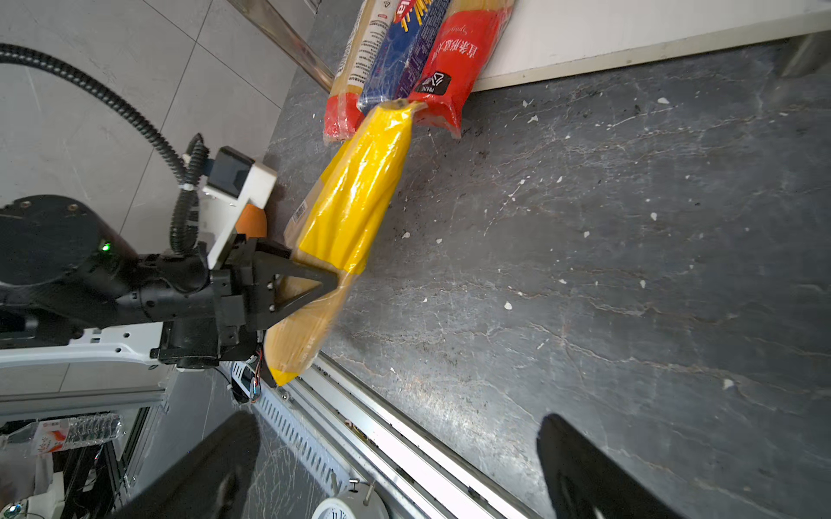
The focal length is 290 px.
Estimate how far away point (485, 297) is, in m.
0.317
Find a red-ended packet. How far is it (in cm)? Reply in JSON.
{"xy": [477, 18], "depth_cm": 28.2}
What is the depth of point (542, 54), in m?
0.276
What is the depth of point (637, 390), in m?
0.232
